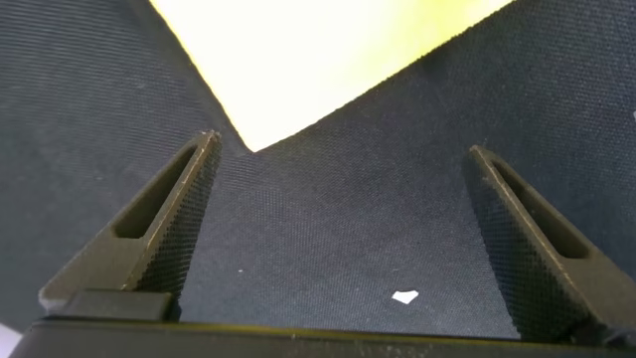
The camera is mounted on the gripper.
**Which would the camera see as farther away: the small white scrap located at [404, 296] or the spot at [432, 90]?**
small white scrap located at [404, 296]

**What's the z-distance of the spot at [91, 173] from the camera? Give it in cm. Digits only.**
17.2

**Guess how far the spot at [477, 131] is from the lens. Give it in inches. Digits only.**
6.0

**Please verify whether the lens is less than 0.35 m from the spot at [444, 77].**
Yes

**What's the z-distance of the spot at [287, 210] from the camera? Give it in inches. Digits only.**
6.9

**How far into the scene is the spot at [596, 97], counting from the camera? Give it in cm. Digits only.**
14.4

